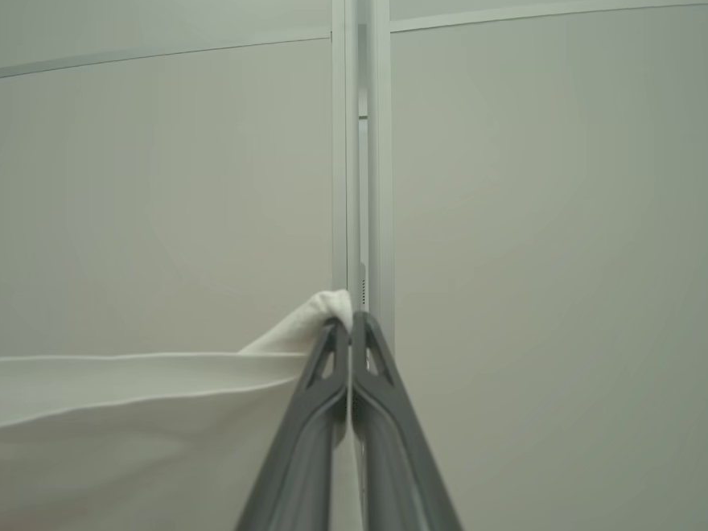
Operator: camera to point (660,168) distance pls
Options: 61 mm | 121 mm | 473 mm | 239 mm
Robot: 473 mm
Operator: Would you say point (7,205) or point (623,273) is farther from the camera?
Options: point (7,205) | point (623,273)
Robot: point (7,205)
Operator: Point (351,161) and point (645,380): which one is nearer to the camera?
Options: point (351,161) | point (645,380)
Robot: point (645,380)
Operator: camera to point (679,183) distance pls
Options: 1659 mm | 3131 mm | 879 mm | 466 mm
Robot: 466 mm
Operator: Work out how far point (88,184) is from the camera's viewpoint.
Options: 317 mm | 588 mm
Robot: 588 mm
